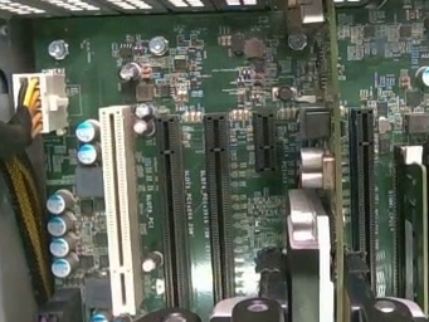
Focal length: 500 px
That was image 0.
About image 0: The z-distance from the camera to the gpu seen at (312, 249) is 141 mm.
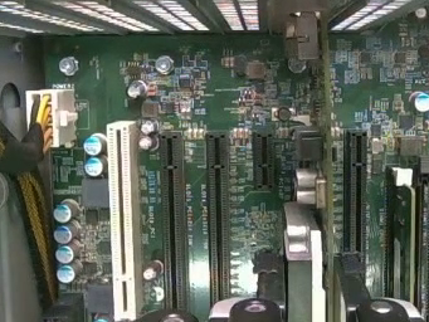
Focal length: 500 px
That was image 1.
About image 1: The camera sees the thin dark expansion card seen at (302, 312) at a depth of 156 mm.
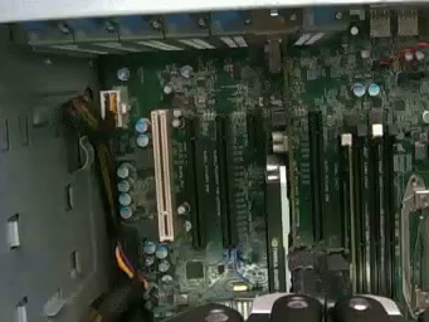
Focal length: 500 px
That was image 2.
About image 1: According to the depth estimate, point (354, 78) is 213 mm from the camera.
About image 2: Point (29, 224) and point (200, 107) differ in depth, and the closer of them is point (29, 224).
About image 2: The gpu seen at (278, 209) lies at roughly 267 mm from the camera.
